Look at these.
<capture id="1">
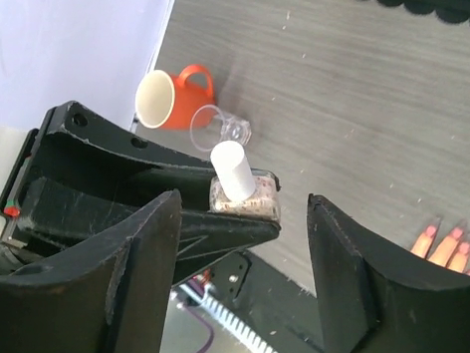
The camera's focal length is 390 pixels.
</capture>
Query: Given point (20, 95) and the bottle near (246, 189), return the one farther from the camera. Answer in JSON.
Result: {"result": "point (20, 95)"}
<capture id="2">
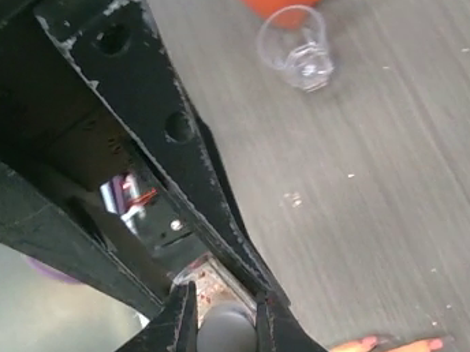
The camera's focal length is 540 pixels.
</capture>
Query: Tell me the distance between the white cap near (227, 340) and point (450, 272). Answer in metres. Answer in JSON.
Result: {"result_m": 0.393}
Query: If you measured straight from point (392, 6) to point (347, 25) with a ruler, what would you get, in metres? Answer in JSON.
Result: {"result_m": 0.047}
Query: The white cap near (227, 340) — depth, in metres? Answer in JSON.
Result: {"result_m": 0.126}
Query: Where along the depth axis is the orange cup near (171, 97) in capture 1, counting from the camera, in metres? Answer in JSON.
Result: {"result_m": 0.583}
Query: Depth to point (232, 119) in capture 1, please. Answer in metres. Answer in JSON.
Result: {"result_m": 0.565}
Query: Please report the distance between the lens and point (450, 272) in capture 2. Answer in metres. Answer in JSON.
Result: {"result_m": 0.466}
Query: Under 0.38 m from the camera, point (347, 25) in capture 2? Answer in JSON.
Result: {"result": false}
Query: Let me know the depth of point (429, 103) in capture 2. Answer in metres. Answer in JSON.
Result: {"result_m": 0.510}
